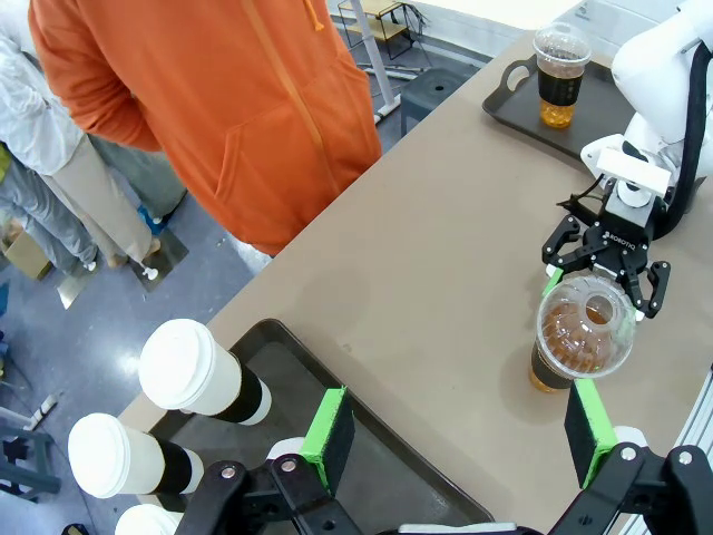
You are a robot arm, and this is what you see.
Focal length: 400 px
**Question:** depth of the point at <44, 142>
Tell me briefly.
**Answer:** Approximately 1146 mm.

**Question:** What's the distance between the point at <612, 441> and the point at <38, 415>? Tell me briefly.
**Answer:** Estimated: 2404 mm.

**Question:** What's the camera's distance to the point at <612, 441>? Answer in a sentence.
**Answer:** The depth is 84 mm.

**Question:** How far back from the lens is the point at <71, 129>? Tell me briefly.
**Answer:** About 1223 mm.

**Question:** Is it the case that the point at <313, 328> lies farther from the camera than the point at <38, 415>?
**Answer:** nope

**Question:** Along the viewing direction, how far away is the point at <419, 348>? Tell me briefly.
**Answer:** Depth: 481 mm.

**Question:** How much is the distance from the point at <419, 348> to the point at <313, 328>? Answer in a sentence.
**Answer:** My estimate is 142 mm.

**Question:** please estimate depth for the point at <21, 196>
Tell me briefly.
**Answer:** 1471 mm, roughly.

